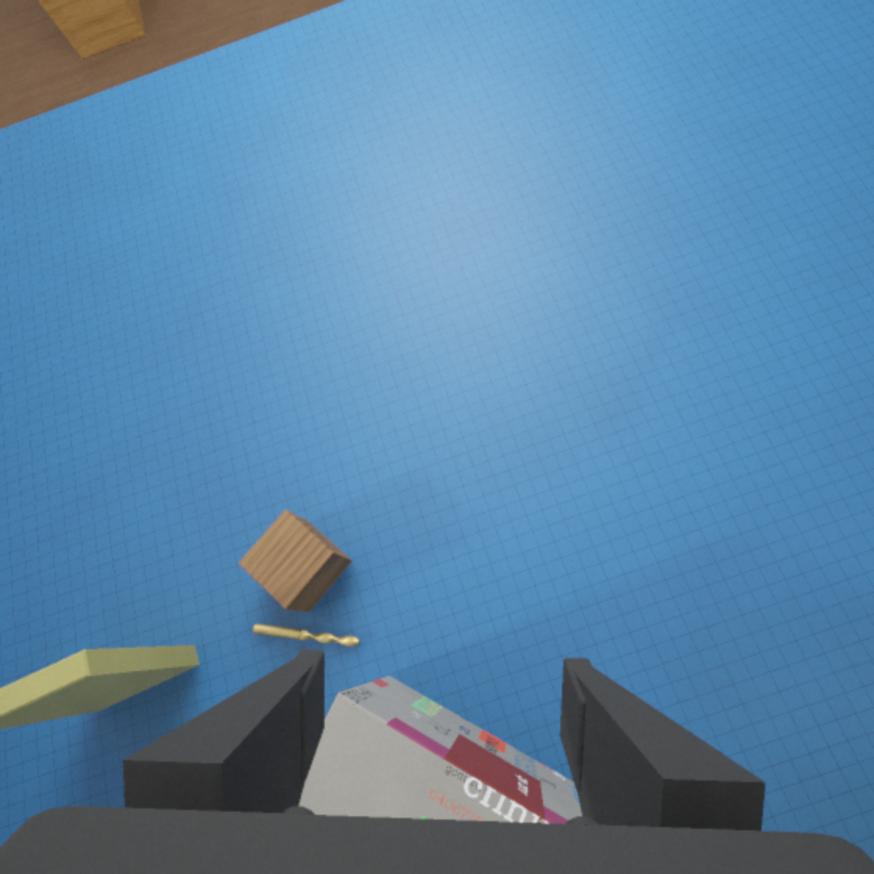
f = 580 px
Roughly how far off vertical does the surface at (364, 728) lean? 90°.
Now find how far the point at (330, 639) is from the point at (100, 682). 10.5 centimeters.
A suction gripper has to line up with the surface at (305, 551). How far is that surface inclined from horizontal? 0°.
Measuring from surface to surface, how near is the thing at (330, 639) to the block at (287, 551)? 0.9 centimeters.
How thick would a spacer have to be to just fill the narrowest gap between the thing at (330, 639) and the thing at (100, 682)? 3.4 centimeters.
